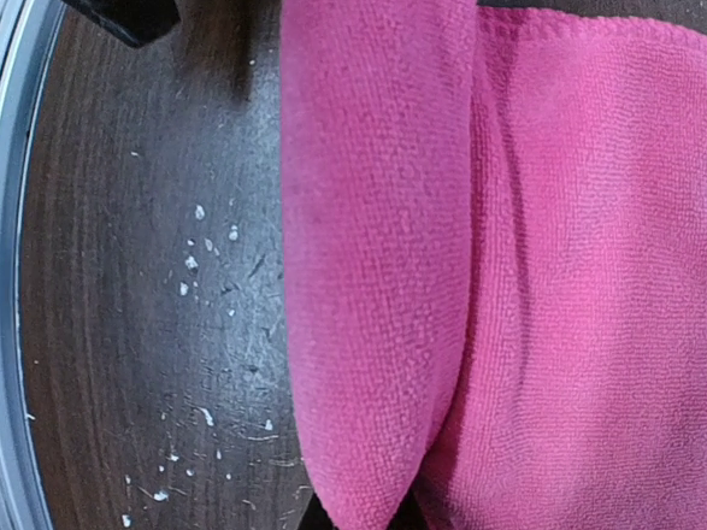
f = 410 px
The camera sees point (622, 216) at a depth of 76 mm.
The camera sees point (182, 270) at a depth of 115 mm.
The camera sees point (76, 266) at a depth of 128 mm.
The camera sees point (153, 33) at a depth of 83 mm.
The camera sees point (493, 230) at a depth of 80 mm.
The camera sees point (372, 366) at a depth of 62 mm.
